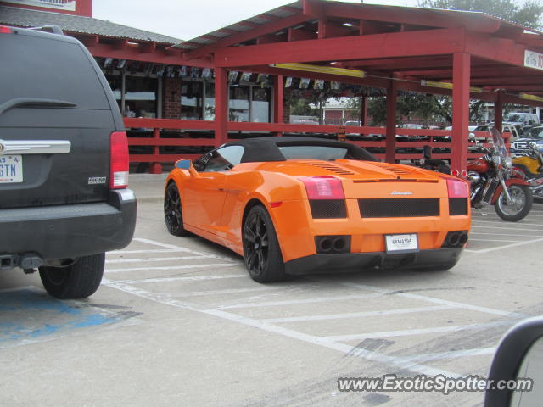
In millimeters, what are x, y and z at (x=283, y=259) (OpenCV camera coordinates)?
(108, 496, 5773)

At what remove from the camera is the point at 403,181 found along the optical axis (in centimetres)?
597

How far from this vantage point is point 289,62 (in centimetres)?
1184

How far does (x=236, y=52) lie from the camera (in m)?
12.9

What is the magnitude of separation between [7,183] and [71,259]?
800mm

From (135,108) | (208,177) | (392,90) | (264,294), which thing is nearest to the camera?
(264,294)

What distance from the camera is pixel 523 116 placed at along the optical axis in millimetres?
43594

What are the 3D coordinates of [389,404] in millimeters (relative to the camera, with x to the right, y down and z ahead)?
(603, 1030, 3375)

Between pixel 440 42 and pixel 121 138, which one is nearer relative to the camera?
pixel 121 138

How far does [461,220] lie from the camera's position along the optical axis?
243 inches

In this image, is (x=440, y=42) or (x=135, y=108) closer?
(x=440, y=42)

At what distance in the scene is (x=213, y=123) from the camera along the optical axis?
716 inches

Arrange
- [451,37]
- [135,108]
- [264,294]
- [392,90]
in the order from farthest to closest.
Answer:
[135,108]
[392,90]
[451,37]
[264,294]

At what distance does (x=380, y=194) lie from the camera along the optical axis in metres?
5.79

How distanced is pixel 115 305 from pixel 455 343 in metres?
2.61

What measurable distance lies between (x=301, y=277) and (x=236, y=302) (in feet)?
3.77

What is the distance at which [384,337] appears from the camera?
4.45 metres

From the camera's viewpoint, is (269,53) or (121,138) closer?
(121,138)

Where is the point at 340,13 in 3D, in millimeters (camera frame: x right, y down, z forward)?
(1125, -3086, 10695)

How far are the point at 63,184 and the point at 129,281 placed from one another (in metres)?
1.88

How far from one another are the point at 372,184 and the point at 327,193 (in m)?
0.47

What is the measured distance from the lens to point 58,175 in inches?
172

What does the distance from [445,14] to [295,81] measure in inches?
534
